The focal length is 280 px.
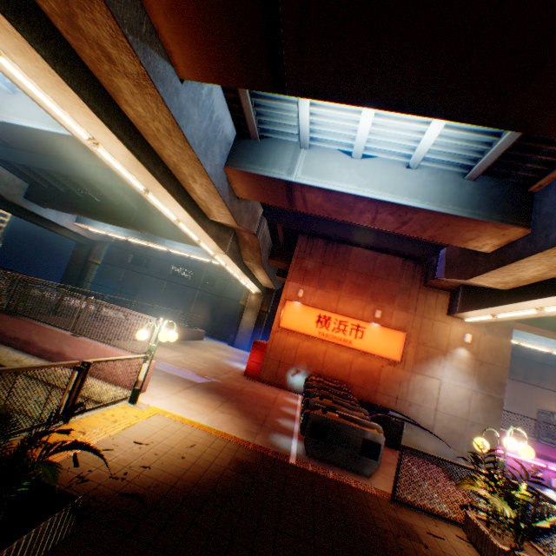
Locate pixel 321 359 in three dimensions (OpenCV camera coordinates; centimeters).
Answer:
(235, 444, 1521)

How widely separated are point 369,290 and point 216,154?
11.0 metres

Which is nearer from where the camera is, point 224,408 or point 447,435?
point 224,408

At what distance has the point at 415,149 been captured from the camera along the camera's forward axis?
808 centimetres

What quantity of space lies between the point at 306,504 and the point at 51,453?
4.27m

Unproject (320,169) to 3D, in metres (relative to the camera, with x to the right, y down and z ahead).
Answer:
(1.40, -3.59, 9.22)

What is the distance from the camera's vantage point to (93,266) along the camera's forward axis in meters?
33.6

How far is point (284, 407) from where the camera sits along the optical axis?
1121 cm

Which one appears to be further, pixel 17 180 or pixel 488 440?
pixel 17 180

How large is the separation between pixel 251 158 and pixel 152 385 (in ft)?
27.3

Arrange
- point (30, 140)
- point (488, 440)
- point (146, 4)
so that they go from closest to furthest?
point (146, 4) → point (30, 140) → point (488, 440)

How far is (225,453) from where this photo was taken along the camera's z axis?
6.04m

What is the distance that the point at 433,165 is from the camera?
881 centimetres

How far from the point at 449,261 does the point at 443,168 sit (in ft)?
18.4

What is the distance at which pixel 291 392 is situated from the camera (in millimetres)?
14727

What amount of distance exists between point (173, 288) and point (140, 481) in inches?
1636

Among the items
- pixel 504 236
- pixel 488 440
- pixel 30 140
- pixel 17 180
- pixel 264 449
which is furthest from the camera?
pixel 17 180

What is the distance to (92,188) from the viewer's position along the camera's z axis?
21.6 meters

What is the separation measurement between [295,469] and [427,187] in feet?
28.6

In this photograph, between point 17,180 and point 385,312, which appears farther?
point 17,180

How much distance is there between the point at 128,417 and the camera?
635 centimetres

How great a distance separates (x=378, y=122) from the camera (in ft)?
26.2

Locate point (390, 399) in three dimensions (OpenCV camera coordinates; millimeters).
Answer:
(5843, 6294, 14438)
